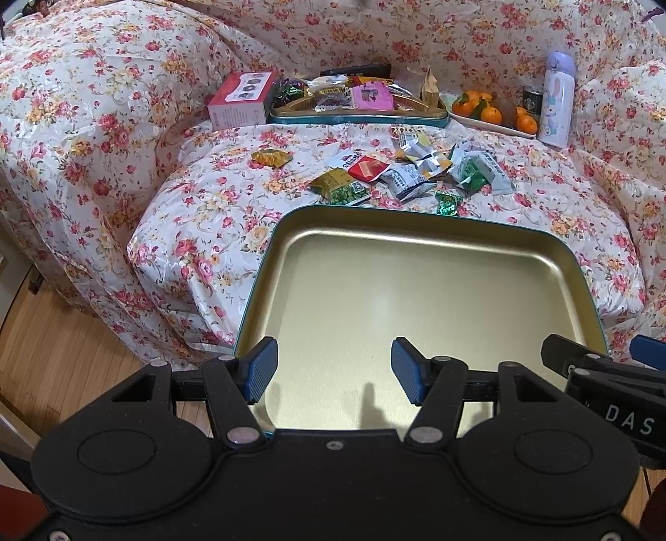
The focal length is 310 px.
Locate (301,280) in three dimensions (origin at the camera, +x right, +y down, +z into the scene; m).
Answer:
(-0.032, 0.008, 0.285)

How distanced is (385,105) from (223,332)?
0.42 meters

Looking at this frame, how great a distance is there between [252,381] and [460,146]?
0.46 metres

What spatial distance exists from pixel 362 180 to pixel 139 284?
13.23 inches

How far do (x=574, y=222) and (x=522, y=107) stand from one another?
0.36 metres

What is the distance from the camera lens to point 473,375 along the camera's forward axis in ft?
0.29

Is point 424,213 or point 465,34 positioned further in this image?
point 465,34

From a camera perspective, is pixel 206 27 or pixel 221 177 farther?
pixel 206 27

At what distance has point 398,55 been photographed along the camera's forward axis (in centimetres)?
50.9

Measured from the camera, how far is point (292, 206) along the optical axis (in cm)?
35.3

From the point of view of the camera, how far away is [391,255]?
300 mm

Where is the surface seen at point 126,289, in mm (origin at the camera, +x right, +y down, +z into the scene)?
(-290, 26, 358)

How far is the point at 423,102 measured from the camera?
45.8cm

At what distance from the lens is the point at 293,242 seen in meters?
0.31

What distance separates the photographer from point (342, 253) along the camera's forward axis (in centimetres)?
30.2

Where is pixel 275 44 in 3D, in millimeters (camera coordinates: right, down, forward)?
(-125, -467, 508)

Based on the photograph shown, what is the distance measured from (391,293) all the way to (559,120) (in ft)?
1.61

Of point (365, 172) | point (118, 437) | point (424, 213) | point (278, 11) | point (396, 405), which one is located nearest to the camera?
point (118, 437)

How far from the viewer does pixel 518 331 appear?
0.25m

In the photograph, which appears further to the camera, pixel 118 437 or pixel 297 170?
pixel 297 170

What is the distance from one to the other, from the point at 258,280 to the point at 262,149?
11.03 inches

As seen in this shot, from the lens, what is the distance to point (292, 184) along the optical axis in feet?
1.23

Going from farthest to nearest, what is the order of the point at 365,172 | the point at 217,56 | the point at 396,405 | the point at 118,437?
the point at 217,56, the point at 365,172, the point at 396,405, the point at 118,437
